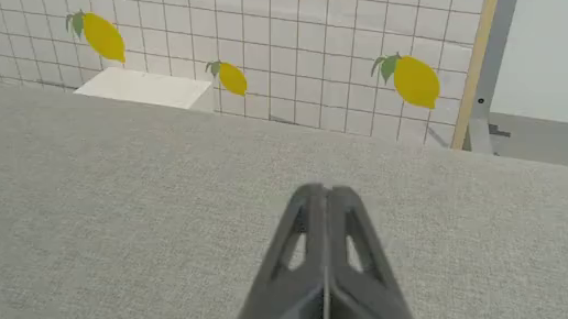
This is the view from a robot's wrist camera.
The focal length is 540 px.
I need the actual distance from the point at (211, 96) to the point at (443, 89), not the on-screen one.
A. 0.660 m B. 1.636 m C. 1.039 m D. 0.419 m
D.
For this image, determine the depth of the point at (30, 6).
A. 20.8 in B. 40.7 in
B.
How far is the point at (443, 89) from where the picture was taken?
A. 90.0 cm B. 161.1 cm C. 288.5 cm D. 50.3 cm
A.
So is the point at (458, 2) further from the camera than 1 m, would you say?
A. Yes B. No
B.
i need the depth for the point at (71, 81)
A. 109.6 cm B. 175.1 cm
A.
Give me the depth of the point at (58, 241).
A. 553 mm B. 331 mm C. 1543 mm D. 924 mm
B.
